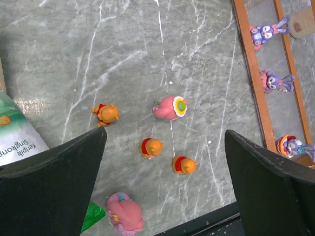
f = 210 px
- left shift needed to align gripper with the pink toy at (x=125, y=214)?
- yes
